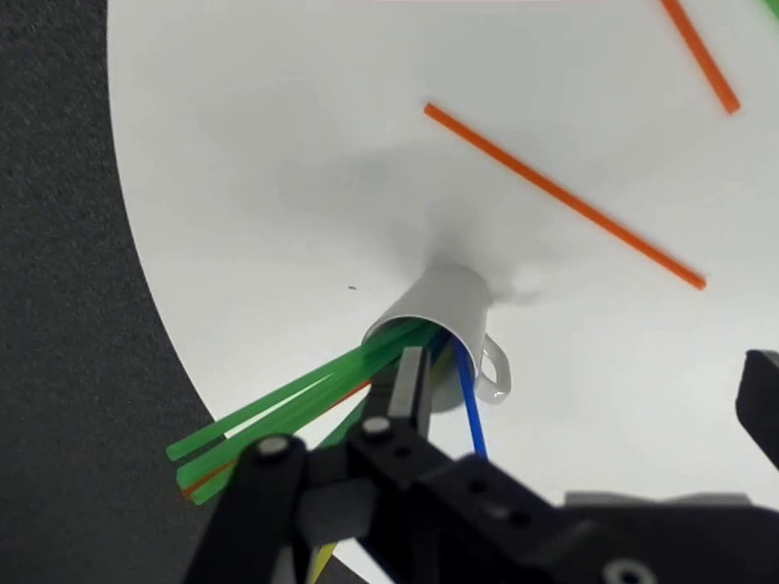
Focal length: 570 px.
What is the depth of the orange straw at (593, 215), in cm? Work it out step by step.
Real size ~ 25.3 cm
Endpoints: (424, 107), (704, 286)
Size in the image = sqrt((704 - 424)**2 + (286 - 107)**2) = 332 px
Distance = focal length * real size / size in the image = 570 * 25.3 / 332 = 43.4 cm
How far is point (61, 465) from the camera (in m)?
2.118
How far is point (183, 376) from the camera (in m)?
1.743
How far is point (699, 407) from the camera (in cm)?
49.8
